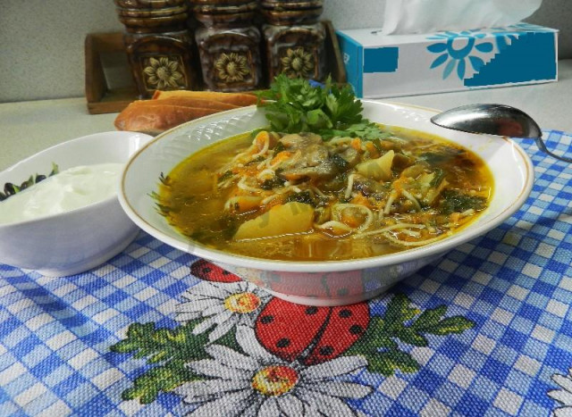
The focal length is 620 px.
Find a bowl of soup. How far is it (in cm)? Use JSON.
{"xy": [323, 197], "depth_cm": 33.5}
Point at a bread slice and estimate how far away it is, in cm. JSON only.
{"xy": [156, 116], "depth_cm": 45.0}
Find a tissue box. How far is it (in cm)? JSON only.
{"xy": [447, 59], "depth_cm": 61.2}
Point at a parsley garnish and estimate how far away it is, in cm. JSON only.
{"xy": [315, 110], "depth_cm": 42.0}
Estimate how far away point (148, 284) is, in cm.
31.9
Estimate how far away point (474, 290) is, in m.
0.299
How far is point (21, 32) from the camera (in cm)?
62.6
